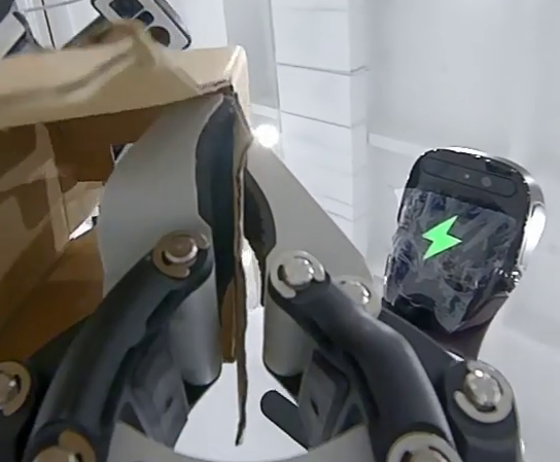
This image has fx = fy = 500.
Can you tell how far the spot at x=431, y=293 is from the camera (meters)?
about 0.604 meters

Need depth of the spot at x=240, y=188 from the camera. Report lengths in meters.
about 0.110 meters

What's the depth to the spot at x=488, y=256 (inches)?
about 23.1 inches

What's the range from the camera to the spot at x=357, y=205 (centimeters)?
about 658.7 centimeters

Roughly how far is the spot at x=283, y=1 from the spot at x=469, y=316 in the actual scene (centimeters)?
about 648.2 centimeters

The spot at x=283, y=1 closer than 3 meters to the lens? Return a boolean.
false

